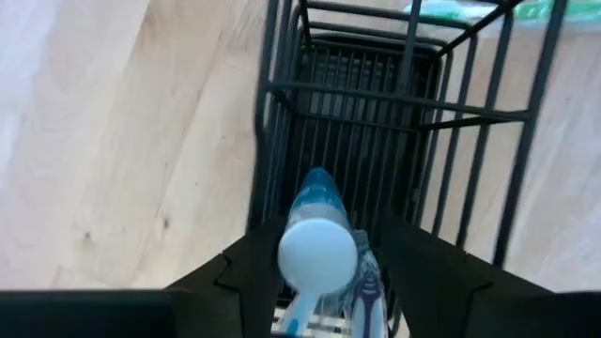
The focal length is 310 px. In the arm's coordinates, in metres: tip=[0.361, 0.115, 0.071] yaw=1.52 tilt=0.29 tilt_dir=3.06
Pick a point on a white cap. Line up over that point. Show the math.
White cap: at (317, 258)
Where the gripper would land: (331, 224)
Gap right in the image: about -0.006 m
Gap up in the image: about -0.002 m
Image right, in the arm's axes = (cos(yaw), sin(yaw)) = (cos(1.52), sin(1.52)) = (0.051, 0.999)
Image up, in the arm's axes = (-sin(yaw), cos(yaw)) = (-0.999, 0.051)
Move = gap right * image right + gap up * image up = -0.006 * (0.051, 0.999) + (-0.002) * (-0.999, 0.051) = (0.002, -0.006) m
Goal = tip + move = (0.361, 0.115) + (0.002, -0.006) = (0.363, 0.109) m
Distance to move = sqrt(0.002^2 + (-0.006)^2) = 0.006 m
Lined up before the move (within 0.02 m)? 0.006 < 0.02, so yes
